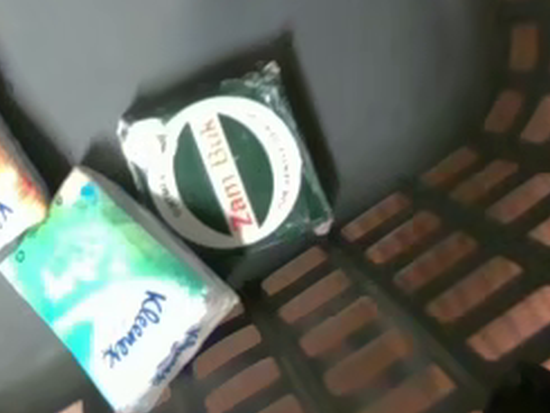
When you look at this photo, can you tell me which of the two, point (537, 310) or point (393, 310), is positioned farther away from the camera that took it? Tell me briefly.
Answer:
Point (393, 310) lies farther out.
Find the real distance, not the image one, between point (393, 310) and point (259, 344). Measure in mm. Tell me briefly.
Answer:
Close to 47 mm.
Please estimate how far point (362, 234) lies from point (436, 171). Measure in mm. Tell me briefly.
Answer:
Somewhere around 39 mm.
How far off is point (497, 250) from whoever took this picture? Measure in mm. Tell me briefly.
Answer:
It's 233 mm away.
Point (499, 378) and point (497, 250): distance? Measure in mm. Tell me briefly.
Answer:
Straight line: 52 mm.
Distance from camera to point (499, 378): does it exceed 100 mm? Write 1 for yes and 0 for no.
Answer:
1
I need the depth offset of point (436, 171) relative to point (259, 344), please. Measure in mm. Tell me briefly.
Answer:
Point (436, 171) is farther by 39 mm.
